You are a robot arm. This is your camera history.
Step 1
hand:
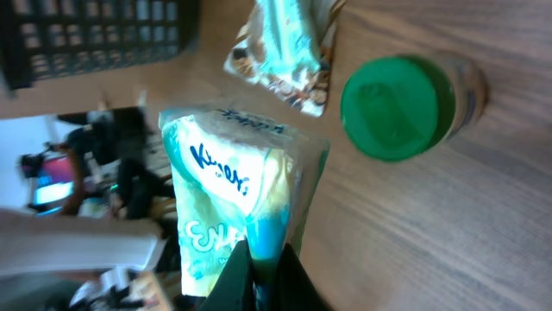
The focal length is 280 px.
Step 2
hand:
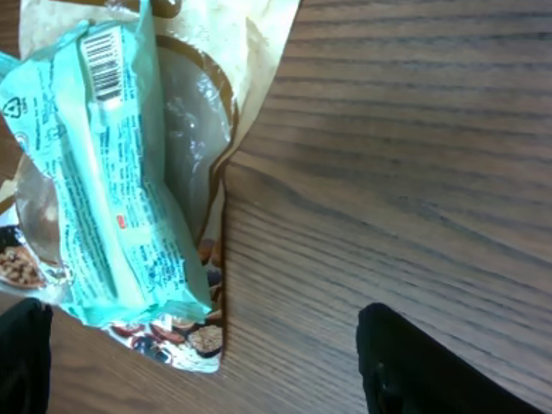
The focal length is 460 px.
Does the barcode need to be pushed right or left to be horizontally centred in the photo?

right

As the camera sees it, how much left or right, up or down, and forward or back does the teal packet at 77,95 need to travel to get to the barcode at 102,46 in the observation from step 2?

0.4 in to the right; 0.7 in up; 0.0 in forward

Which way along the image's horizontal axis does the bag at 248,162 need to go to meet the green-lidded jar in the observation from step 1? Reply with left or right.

right

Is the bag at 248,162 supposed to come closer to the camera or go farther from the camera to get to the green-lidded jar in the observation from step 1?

farther

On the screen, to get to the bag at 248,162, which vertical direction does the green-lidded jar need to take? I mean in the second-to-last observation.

down

